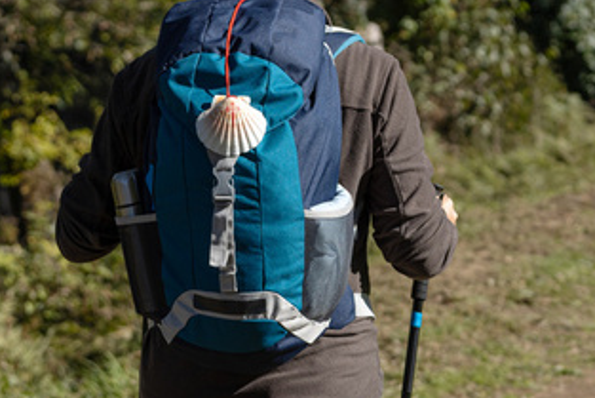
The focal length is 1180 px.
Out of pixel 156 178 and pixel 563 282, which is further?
pixel 563 282

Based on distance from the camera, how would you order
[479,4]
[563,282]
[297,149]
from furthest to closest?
[479,4]
[563,282]
[297,149]

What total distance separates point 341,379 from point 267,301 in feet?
0.80

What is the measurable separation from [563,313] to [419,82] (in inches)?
185

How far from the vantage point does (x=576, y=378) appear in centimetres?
591

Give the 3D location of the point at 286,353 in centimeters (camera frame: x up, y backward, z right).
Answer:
(-29, -224, -2)

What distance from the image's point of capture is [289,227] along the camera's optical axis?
2148 mm

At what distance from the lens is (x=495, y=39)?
11.6 metres

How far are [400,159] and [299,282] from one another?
1.08 feet

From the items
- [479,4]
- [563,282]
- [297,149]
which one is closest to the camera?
[297,149]

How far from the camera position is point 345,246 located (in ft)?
7.30

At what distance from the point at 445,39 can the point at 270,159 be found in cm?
938

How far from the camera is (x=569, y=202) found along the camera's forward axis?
9.36 metres

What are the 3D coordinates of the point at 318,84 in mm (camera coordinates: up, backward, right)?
(210, -2177, 39)

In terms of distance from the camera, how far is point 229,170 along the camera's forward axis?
2.11 meters

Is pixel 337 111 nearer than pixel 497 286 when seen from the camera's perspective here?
Yes

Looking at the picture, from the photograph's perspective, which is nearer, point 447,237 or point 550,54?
point 447,237

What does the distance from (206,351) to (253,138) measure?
445 mm

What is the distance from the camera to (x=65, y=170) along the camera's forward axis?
9636 millimetres

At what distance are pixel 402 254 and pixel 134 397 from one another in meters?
3.71

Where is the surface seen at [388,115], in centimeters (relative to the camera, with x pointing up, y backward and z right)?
(16, -229, 18)

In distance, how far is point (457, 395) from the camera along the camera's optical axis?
5762mm

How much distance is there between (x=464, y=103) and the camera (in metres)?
11.4
